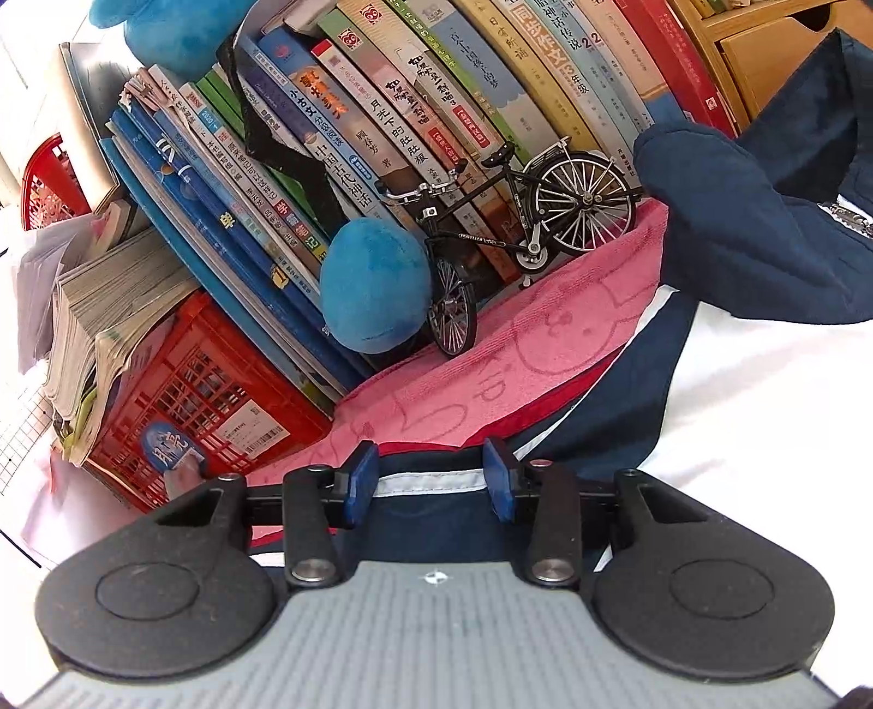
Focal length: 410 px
Which direction, right or left, gets the red crate at (x=207, y=395) over to the blue plush ball at (x=374, y=269)?
a. left
b. right
b. right
For reaching the blue plush ball at (x=374, y=269), does the red crate at (x=207, y=395) go up or down in the picture?
a. up
b. down
a. up
To end up at the model bicycle at (x=574, y=200), should the blue plush ball at (x=374, y=269) be nudged left or right?
a. left
b. right
b. right
Please say whether the blue plush ball at (x=374, y=269) is narrow enough for gripper fingers that open to 4 centimeters.
a. Yes
b. No
b. No
The red crate at (x=207, y=395) doesn't move. Which direction in the frame, up or down, does the model bicycle at (x=574, y=200) have to travel to reach it?
a. up
b. down
b. down
what move in the camera's directions, left/right, up/down and forward/back, gets the pink cloth at (x=546, y=333) to where the model bicycle at (x=574, y=200) is?
a. left by 2.6 centimeters, down by 8.1 centimeters, forward by 1.8 centimeters
b. right by 2.6 centimeters, up by 8.1 centimeters, forward by 1.8 centimeters
c. left by 2.6 centimeters, up by 8.1 centimeters, forward by 1.8 centimeters
d. right by 2.6 centimeters, down by 8.1 centimeters, forward by 1.8 centimeters
b. right by 2.6 centimeters, up by 8.1 centimeters, forward by 1.8 centimeters
